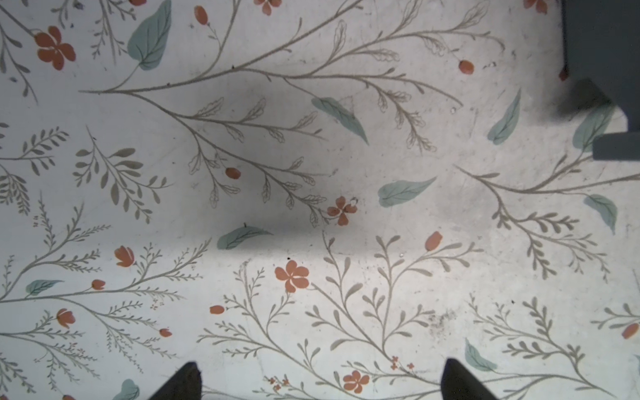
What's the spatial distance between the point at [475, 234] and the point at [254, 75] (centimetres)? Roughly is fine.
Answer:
14 cm
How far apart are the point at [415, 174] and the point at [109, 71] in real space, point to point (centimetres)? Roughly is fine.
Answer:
17 cm
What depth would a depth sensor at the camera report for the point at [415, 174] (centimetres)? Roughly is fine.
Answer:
15 cm
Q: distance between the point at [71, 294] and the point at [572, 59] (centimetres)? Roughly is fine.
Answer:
30 cm
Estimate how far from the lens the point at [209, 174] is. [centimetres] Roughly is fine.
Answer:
15 cm
